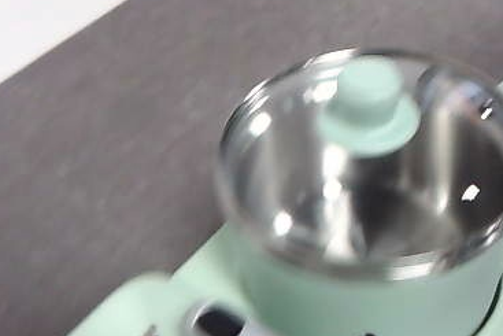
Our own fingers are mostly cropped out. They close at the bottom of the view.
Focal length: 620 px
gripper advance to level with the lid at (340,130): 18 centimeters
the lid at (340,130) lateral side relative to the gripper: right
